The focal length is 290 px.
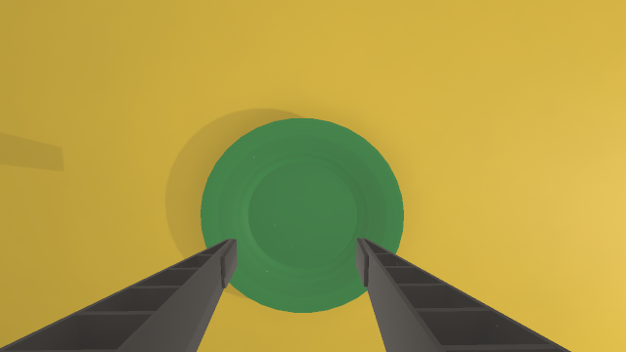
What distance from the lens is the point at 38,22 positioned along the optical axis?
0.223 m

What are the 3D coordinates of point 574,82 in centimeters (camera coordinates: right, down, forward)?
(20.6, -7.4, 23.0)

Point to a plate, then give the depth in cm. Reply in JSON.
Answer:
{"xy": [301, 212], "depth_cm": 24.5}

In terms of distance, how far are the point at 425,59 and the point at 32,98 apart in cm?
31.2

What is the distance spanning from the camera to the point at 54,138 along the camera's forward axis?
0.238 metres

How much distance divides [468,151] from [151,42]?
0.265 m

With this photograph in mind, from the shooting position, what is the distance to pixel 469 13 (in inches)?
8.72

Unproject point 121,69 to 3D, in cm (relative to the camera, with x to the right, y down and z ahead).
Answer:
(-15.0, -8.3, 22.9)

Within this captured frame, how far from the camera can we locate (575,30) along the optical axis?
0.224m

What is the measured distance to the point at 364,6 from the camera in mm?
221

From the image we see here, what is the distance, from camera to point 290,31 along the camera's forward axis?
0.224 metres

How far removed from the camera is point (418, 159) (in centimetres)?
24.1

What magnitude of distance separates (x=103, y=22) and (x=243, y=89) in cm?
11.6

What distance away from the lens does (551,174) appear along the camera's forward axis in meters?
0.243

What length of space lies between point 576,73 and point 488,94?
6.9 centimetres

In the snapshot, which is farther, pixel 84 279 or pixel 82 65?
pixel 84 279

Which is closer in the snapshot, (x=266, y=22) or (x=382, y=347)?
(x=266, y=22)

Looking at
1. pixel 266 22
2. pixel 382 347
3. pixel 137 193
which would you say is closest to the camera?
pixel 266 22
